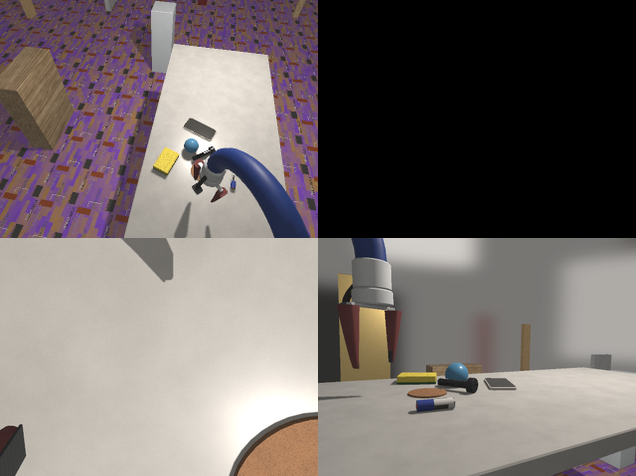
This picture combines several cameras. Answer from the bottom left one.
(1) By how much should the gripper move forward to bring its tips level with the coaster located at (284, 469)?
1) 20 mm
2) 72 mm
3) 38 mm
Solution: 2)
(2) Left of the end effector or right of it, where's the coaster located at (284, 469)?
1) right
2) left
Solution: 1)
